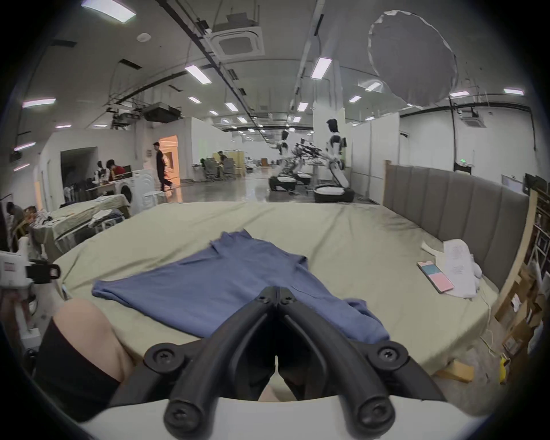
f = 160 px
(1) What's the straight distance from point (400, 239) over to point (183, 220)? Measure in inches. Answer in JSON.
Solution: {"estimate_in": 45}
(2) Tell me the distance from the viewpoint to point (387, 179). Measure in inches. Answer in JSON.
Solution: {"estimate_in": 42}
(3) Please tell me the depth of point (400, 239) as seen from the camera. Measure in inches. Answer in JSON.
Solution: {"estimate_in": 24}
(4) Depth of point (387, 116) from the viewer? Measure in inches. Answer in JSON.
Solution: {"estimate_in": 83}
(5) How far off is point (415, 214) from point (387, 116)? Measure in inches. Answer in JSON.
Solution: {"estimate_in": 102}
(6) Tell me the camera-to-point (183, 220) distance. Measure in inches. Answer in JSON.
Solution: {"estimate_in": 34}
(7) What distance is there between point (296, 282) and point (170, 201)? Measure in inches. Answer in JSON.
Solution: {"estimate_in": 176}
